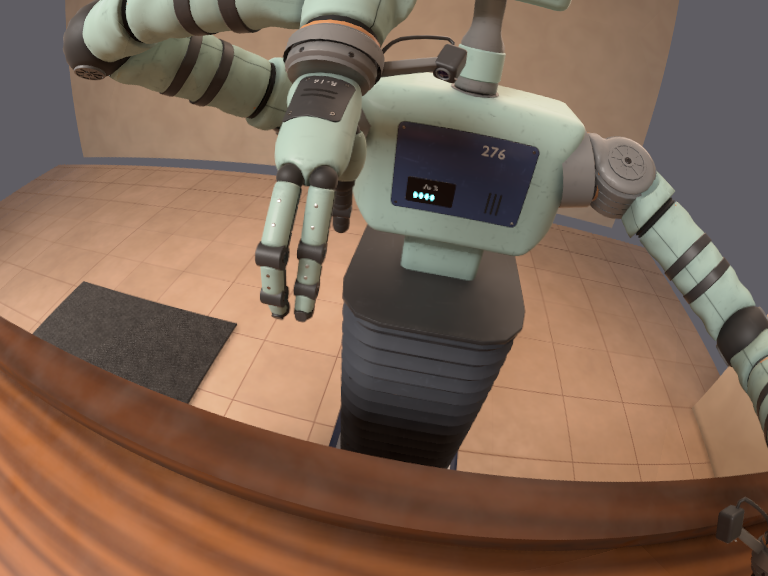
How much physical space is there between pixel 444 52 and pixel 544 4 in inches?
8.62

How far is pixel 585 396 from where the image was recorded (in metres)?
1.593

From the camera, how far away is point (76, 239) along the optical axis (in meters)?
2.212

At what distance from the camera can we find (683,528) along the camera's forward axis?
0.234 metres

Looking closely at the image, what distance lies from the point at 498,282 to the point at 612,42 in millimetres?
3001

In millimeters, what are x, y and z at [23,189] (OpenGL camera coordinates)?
(-4360, 1191, -2933)

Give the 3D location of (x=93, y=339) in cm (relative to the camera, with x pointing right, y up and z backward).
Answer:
(-148.9, -26.4, -151.2)

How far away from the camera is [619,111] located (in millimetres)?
2534

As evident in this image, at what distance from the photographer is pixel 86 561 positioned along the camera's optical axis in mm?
199

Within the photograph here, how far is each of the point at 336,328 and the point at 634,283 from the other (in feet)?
7.418

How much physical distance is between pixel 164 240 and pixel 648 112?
401.9cm

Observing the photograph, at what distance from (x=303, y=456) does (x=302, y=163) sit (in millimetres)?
241

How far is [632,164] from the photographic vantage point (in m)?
0.416

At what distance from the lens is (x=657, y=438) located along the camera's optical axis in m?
1.388

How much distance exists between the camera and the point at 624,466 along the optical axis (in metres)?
1.283

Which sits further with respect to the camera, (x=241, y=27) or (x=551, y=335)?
(x=551, y=335)

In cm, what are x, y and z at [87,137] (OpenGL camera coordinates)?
(-382.3, 194.0, -350.5)

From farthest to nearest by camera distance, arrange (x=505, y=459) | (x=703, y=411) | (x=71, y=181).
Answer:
(x=71, y=181) > (x=703, y=411) > (x=505, y=459)

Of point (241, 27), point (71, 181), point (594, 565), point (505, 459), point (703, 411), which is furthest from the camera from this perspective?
point (71, 181)

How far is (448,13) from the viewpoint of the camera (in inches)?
93.55

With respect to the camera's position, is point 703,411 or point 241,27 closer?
point 241,27

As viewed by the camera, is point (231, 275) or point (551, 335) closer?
point (551, 335)

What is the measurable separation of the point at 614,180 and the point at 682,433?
5.915ft
